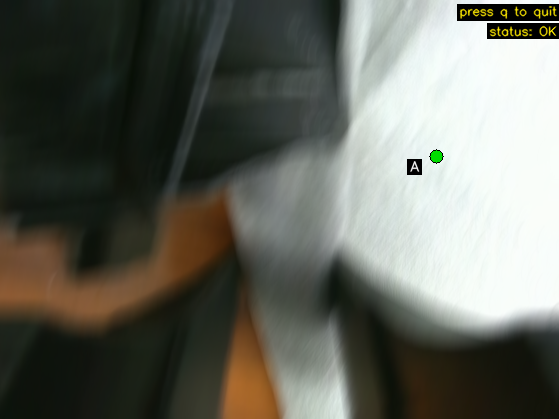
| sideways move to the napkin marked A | right 3 inches |
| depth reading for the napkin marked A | 6 inches |
